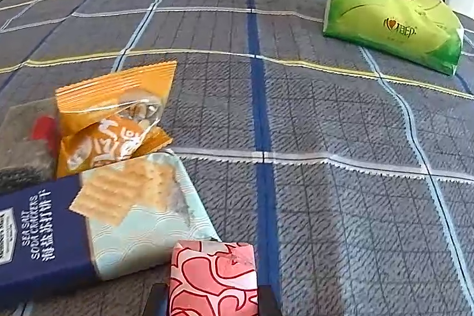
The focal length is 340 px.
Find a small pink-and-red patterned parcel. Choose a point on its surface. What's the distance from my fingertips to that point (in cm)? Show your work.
Where the fingertips would meet: at (213, 300), depth ≈ 12.9 cm
Small pink-and-red patterned parcel: at (214, 312), depth ≈ 10.3 cm
Forward = object depth − fingertip depth = 10.3 − 12.9 = -2.6 cm
Right of the fingertips ≈ 0.0 cm
Down from the fingertips ≈ -0.3 cm
Straight-line distance = √(forward² + right² + down²) = √((-2.6)² + 0.0² + (-0.3)²) = 2.6 cm
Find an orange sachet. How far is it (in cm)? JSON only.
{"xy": [112, 129], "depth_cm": 15.5}
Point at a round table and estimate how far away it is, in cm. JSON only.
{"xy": [403, 218], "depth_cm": 15.7}
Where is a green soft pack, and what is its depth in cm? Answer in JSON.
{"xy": [395, 20], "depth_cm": 23.6}
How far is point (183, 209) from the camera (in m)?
0.14
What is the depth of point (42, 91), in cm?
23.0
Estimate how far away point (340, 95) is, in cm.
21.9
